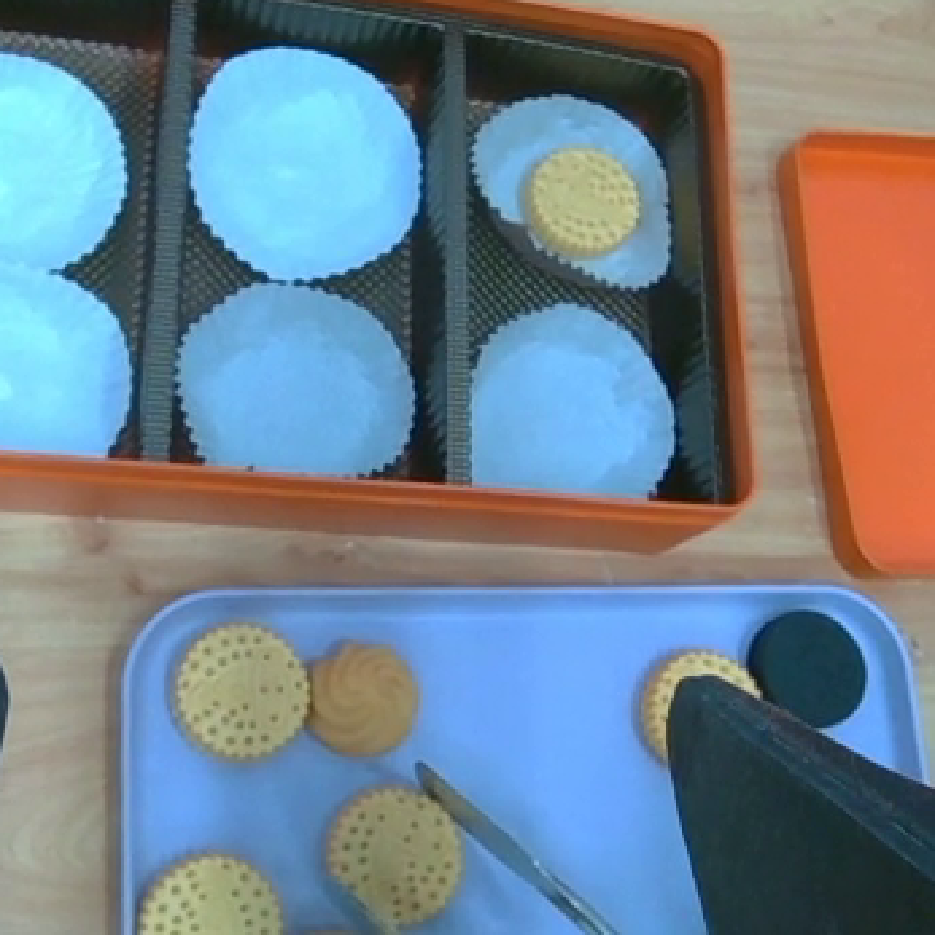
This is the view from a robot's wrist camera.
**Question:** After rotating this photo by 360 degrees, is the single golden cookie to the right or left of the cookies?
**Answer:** right

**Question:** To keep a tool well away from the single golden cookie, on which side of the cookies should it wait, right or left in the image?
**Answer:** left

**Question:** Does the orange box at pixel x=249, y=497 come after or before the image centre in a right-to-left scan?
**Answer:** after

